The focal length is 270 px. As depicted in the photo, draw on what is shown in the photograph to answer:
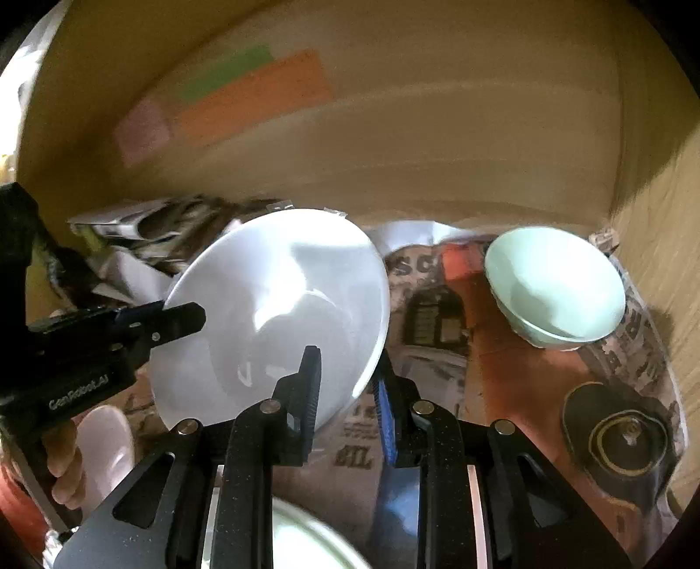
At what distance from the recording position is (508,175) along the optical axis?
0.22 meters

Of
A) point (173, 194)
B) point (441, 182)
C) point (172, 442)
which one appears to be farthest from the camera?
point (173, 194)

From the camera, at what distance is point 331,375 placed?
0.14 metres

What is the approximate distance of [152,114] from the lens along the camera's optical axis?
9.84 inches

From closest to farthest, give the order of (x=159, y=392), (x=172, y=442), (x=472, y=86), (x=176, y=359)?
1. (x=172, y=442)
2. (x=159, y=392)
3. (x=176, y=359)
4. (x=472, y=86)

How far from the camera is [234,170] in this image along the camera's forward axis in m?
0.30

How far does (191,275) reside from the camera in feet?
0.55

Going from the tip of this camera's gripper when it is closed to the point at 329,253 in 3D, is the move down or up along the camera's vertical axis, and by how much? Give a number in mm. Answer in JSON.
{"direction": "up", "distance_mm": 59}

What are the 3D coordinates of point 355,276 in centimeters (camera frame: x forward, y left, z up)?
(14.8, -0.7, 0.8)

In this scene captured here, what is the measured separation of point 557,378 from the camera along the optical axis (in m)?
0.16

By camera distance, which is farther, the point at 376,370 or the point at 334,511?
the point at 334,511

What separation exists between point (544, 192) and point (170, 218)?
0.46m

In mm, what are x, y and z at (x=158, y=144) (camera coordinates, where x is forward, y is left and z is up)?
(289, 273, 217)

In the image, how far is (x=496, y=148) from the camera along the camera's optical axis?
0.683ft

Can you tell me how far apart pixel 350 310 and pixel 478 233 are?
196 millimetres

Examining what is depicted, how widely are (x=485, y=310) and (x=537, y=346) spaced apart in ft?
0.22

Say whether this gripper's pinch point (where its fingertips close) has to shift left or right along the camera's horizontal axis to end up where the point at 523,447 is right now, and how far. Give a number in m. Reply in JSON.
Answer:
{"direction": "right", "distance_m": 0.050}

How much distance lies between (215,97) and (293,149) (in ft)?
0.40

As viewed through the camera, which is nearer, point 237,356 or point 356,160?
point 237,356

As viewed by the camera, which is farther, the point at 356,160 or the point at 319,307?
the point at 356,160

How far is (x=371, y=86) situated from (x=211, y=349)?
10.37 inches

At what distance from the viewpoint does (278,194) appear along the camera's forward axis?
318mm

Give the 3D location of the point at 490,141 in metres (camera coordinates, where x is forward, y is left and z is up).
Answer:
(0.205, -0.144, 0.146)

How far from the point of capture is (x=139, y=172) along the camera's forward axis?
13.03 inches

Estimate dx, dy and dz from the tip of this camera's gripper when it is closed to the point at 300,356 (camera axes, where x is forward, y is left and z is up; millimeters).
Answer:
(33, 27, -3)

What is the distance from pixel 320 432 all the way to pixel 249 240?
0.437ft

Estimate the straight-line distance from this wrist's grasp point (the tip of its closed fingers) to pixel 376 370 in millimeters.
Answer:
34
